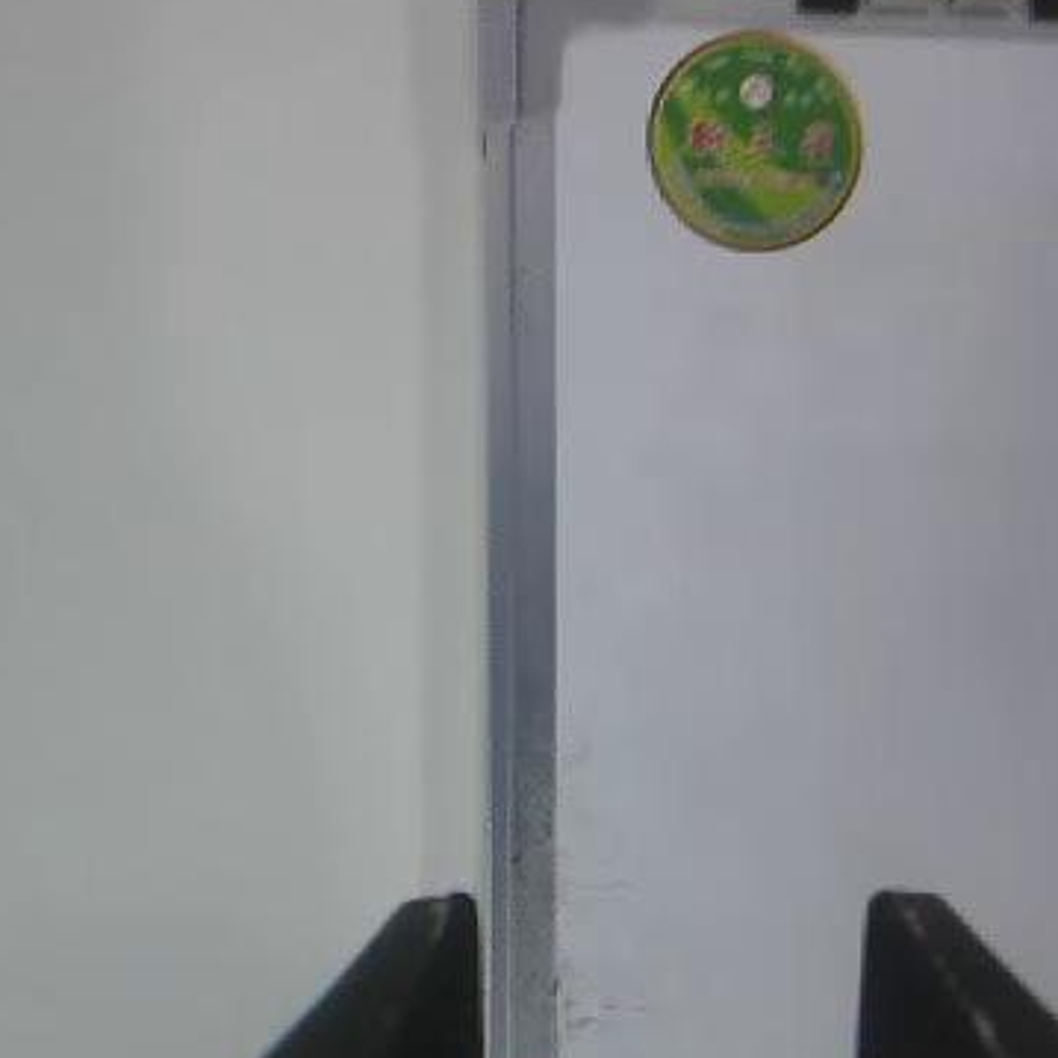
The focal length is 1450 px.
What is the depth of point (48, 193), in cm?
35.4
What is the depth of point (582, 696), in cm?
35.8
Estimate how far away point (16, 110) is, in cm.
35.4
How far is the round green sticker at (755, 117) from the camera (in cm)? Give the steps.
True size ≈ 5.4 cm
Opposite edges: (755, 33), (755, 249)
Apparent size = 249 - 33 = 216 px
Distance from the camera = focal length × true size / apparent size = 1450 × 5.4 / 216 = 36.3 cm
